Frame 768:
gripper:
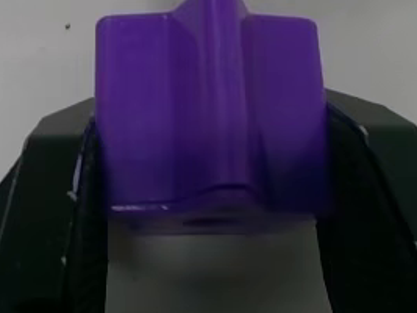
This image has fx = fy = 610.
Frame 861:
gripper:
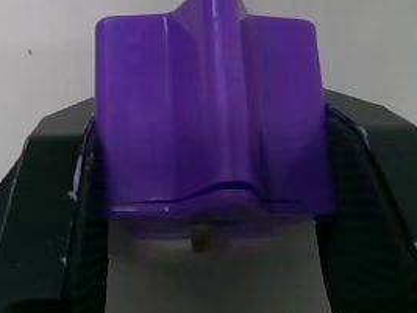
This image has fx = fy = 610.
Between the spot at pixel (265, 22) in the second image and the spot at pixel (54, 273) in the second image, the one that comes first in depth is the spot at pixel (54, 273) in the second image.
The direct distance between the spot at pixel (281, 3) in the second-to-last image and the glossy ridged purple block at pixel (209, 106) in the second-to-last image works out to 45 mm.
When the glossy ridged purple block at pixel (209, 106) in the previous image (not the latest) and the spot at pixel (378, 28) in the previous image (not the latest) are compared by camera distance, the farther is the spot at pixel (378, 28) in the previous image (not the latest).
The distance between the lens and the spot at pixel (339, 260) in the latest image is 84 mm.
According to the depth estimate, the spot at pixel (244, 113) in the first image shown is 74 mm from the camera.
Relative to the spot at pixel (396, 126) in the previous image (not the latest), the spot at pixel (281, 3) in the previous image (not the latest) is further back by 32 mm.
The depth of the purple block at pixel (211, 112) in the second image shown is 75 mm.
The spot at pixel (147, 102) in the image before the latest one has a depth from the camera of 80 mm.
